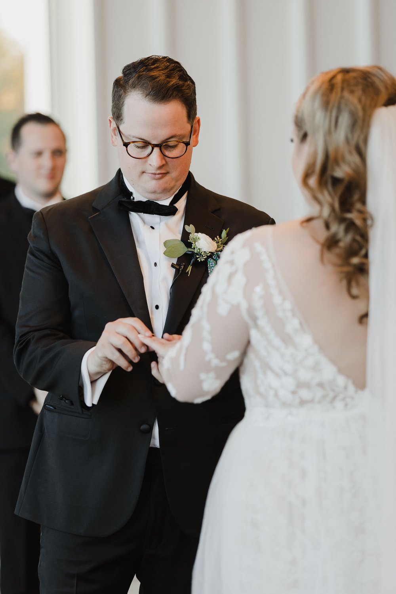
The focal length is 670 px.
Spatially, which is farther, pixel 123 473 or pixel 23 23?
pixel 23 23

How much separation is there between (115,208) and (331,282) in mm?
854

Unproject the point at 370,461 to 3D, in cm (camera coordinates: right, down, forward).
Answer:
(38, 36, 145)

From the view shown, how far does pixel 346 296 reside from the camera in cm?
139

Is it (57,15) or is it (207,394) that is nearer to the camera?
(207,394)

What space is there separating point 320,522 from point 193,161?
245 centimetres

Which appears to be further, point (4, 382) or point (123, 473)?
point (4, 382)

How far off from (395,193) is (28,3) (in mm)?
2772

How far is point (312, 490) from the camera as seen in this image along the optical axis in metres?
1.46

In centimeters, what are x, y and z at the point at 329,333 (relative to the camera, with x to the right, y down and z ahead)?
(27, 8, 138)

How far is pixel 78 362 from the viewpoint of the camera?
180 centimetres

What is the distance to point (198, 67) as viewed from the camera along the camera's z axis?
11.6 ft

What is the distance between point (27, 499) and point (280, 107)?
2554 mm

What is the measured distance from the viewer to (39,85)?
135 inches

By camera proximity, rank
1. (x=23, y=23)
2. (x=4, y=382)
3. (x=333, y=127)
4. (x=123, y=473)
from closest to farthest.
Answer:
(x=333, y=127) → (x=123, y=473) → (x=4, y=382) → (x=23, y=23)

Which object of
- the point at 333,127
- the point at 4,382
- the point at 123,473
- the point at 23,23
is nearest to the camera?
the point at 333,127

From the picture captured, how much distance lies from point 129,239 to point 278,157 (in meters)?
1.94

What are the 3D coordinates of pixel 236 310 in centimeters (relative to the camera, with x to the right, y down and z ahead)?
(8, 3, 138)

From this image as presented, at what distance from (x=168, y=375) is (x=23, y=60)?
2.48 m

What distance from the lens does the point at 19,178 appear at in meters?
3.19

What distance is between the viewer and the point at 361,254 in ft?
4.47

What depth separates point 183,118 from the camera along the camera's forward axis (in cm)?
198

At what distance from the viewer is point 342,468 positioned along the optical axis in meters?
1.46
